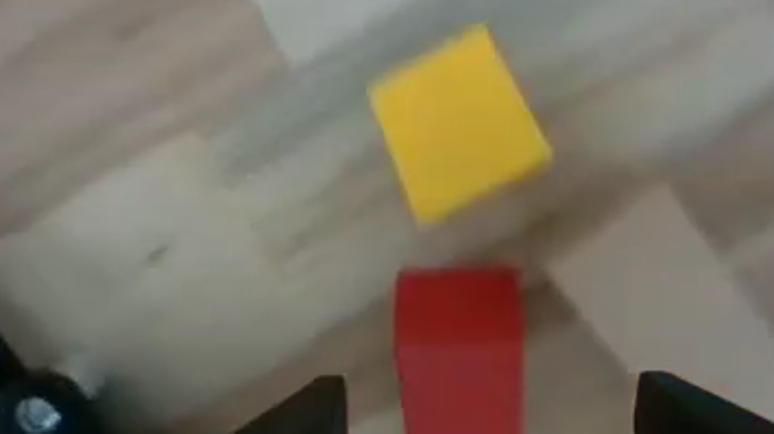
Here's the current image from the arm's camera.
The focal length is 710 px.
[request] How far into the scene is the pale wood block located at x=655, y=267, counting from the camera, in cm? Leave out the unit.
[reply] 17.9
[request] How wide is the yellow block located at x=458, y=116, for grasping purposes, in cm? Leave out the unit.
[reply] 3.0
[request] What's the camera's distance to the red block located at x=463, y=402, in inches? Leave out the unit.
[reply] 6.5
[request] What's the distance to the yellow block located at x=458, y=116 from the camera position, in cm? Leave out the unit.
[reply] 15.1
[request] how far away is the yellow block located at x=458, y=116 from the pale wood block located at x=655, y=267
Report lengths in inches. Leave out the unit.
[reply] 2.6
